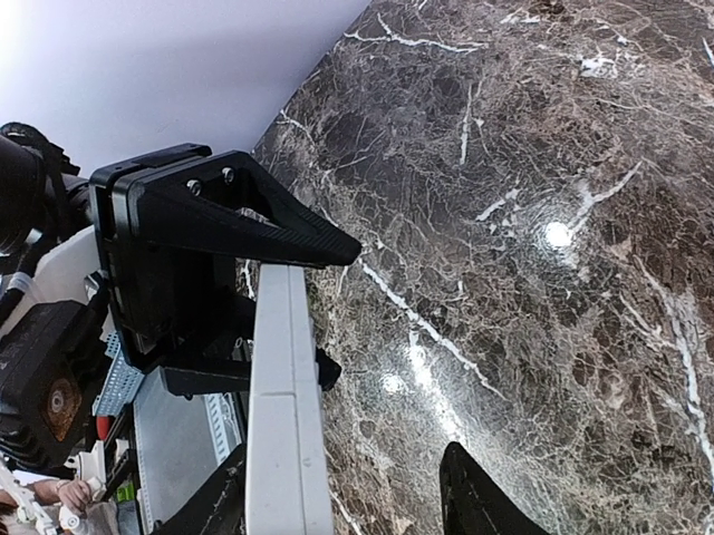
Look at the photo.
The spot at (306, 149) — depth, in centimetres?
48.3cm
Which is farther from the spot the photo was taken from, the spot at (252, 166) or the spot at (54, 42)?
the spot at (54, 42)
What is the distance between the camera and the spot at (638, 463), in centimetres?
15.0cm
